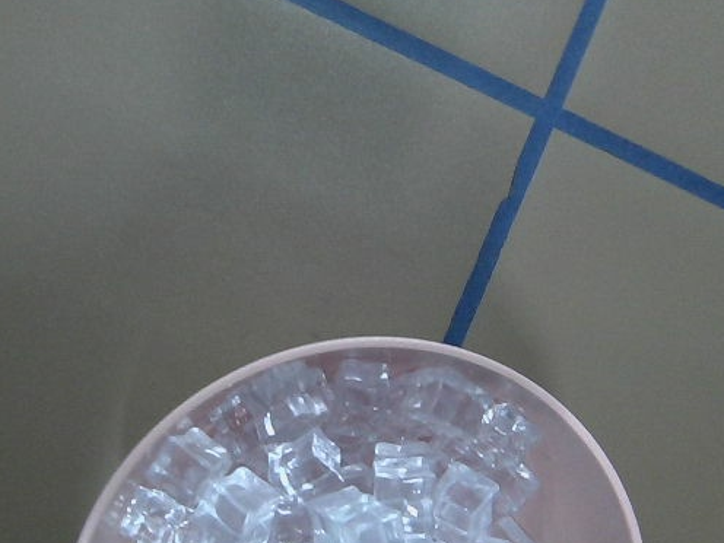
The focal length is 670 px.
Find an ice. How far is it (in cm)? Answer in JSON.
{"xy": [190, 457], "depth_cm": 25.3}
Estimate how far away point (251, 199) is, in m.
0.306
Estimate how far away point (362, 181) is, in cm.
31.2
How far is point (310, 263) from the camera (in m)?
0.312
